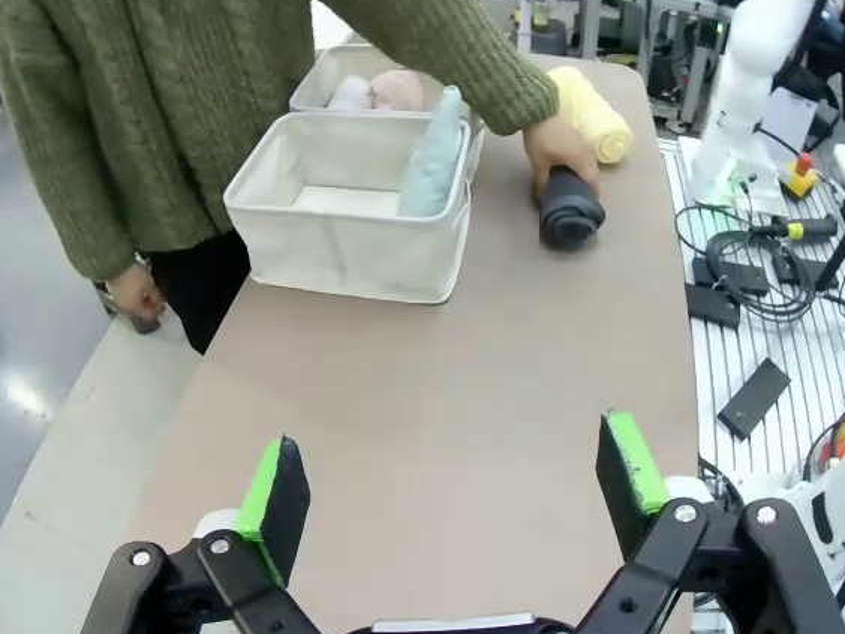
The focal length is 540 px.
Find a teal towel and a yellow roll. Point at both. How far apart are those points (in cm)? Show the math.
Teal towel: pixel (427, 185), depth ~ 65.6 cm
Yellow roll: pixel (583, 107), depth ~ 83.5 cm
Difference in the image plane ~ 32.6 cm
Depth difference = 83.5 - 65.6 = 17.9 cm
Distance = sqrt(difference in the image plane**2 + depth difference**2) = sqrt(32.6**2 + 17.9**2) = 37.2 cm
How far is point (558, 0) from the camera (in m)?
3.178
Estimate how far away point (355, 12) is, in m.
0.692
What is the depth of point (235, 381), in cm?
62.7
